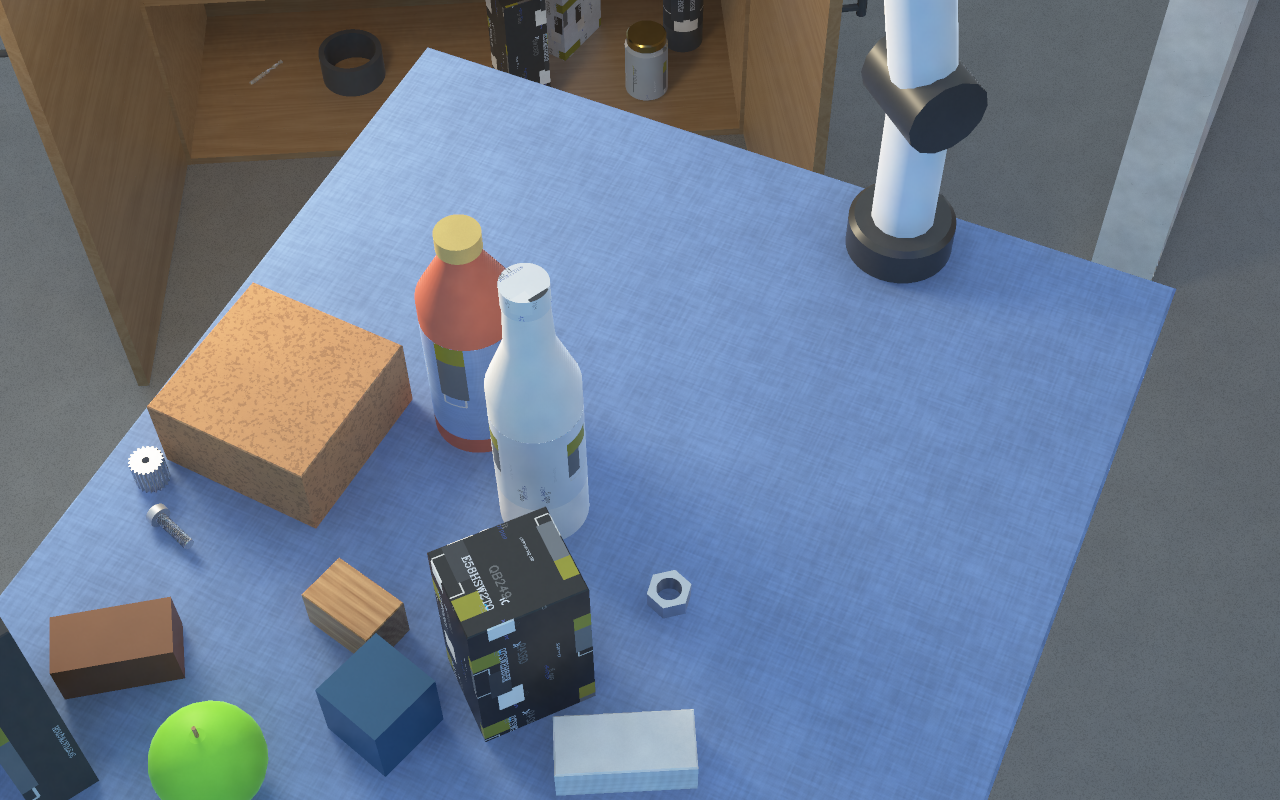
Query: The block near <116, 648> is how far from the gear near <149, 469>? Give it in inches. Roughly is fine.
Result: They're about 6 in apart.
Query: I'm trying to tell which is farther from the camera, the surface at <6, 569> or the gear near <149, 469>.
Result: The farther one is the surface at <6, 569>.
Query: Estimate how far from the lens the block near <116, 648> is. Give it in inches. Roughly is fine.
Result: Approximately 43 in.
